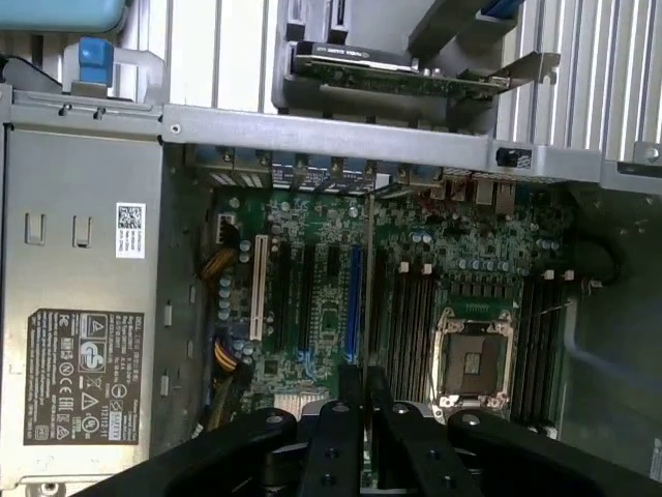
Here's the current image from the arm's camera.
Give me the depth of the spot at pixel (363,163). 227 millimeters
What's the depth of the spot at pixel (577,360) in this frame? 368 millimeters
Given the spot at pixel (68,58) and the spot at pixel (574,247), return the one farther from the camera. the spot at pixel (574,247)
which is deeper the spot at pixel (608,443) or the spot at pixel (148,339) the spot at pixel (608,443)
Camera distance of the spot at pixel (46,413)? 187 millimeters
